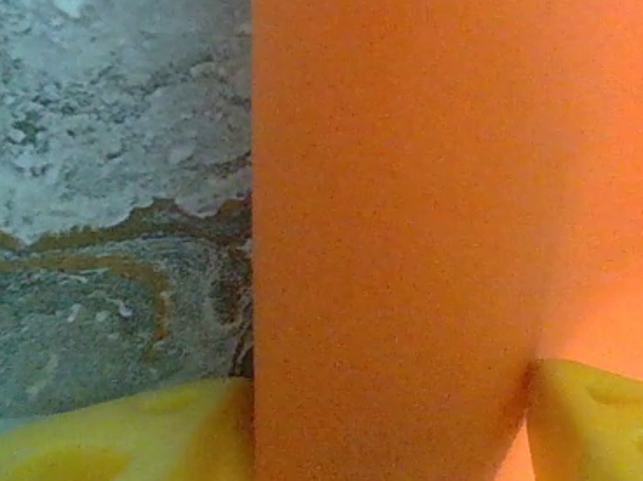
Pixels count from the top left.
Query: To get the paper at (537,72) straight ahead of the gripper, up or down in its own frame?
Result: Up.
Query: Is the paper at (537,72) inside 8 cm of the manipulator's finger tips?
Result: Yes.
